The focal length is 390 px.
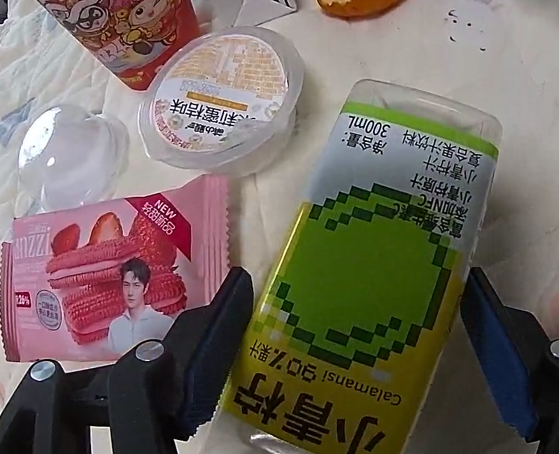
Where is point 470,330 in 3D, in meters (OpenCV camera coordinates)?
(0.051, 0.030, 0.096)

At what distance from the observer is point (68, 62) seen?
24.2cm

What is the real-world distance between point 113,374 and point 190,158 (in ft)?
0.280

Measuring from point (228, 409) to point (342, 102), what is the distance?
0.131 m

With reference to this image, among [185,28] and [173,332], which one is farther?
[185,28]

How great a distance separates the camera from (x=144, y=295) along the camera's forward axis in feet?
0.429

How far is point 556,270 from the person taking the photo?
4.66 inches

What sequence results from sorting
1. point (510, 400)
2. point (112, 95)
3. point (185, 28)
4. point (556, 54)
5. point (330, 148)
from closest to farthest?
point (510, 400) → point (330, 148) → point (556, 54) → point (185, 28) → point (112, 95)

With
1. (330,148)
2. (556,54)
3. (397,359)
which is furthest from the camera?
(556,54)

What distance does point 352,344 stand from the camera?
3.68 inches

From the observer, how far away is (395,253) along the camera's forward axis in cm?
9.7

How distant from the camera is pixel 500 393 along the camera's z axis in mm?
75

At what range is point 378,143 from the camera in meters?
0.107

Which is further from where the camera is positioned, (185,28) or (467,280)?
(185,28)

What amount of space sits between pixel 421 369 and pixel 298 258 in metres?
0.043

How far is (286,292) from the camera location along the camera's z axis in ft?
0.334

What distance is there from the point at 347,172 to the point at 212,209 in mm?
59

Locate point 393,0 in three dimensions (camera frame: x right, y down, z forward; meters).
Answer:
(0.054, -0.113, 0.167)

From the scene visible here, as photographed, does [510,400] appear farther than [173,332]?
No

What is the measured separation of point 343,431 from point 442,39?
17.2 cm

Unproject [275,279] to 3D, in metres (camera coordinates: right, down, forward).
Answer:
(-0.001, 0.014, 0.104)

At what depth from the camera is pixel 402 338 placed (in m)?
0.091

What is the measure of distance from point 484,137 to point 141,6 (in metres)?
0.152
